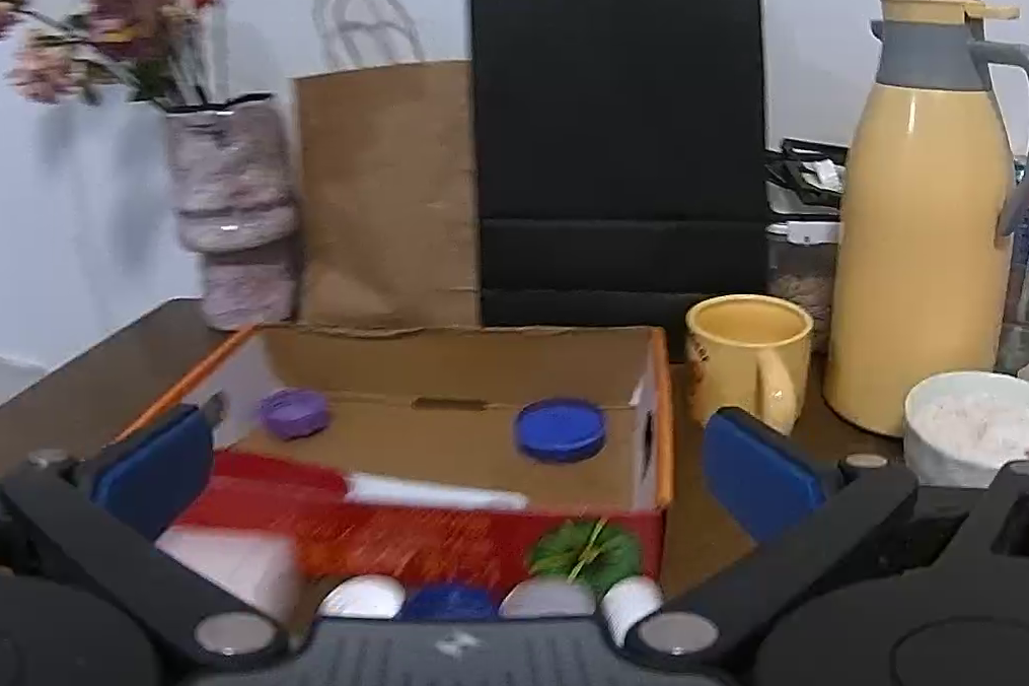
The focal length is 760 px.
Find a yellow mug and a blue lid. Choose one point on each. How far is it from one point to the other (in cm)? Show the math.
Yellow mug: pixel (747, 354), depth ≈ 48.5 cm
Blue lid: pixel (560, 427), depth ≈ 52.0 cm
Offset in the image plane ≈ 13.7 cm
Depth offset = 52.0 - 48.5 = 3.5 cm
Total distance = sqrt(offset in the image plane^2 + depth offset^2) = sqrt(13.7^2 + 3.5^2) = 14.1 cm
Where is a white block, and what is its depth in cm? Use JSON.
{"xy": [230, 558], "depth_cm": 36.4}
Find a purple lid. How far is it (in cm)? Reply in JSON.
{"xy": [293, 411], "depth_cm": 56.1}
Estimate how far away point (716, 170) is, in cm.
58.5
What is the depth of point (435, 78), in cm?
69.4
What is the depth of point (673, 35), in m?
0.571
